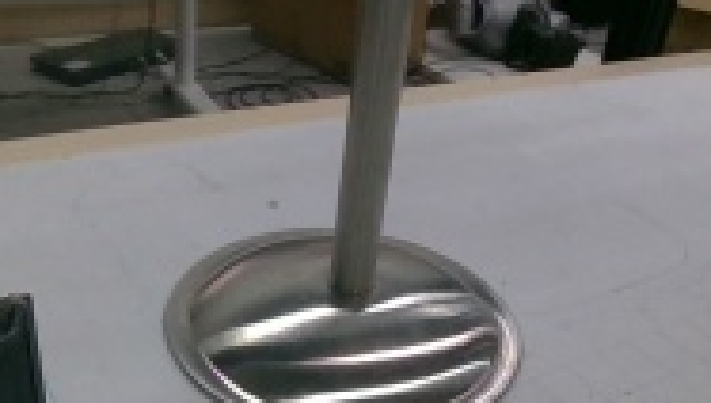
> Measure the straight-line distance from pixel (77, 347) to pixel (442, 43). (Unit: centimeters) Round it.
253 centimeters
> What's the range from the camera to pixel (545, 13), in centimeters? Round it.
267 centimeters
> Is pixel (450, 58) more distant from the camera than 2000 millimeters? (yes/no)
yes
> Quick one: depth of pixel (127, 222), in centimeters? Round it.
41 centimeters
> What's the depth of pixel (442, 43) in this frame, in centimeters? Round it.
276 centimeters
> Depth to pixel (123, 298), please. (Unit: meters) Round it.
0.35 meters
